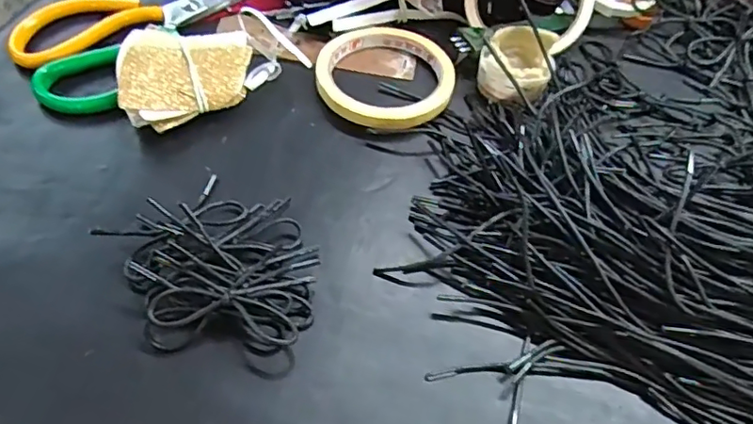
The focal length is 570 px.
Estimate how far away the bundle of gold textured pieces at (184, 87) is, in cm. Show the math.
Edge pixels: (115, 71), (247, 71)
Real size ~ 8.5 cm
Size in pixels = 247 - 115 = 132 px
Depth = focal length * real size / size in pixels = 570 * 8.5 / 132 = 36.7 cm
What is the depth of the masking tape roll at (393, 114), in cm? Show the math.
Edge pixels: (314, 77), (456, 77)
Real size ~ 9.8 cm
Size in pixels = 456 - 314 = 142 px
Depth = focal length * real size / size in pixels = 570 * 9.8 / 142 = 39.3 cm
